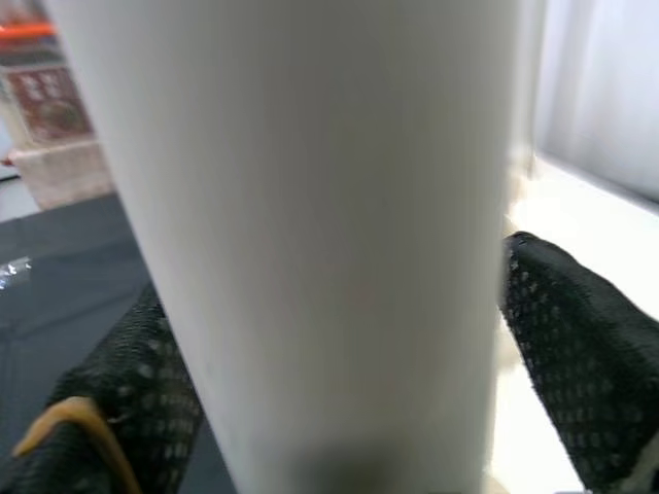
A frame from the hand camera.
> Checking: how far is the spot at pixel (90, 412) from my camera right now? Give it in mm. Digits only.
55
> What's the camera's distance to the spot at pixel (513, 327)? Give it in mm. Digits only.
82
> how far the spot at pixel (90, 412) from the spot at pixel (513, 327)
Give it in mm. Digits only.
74
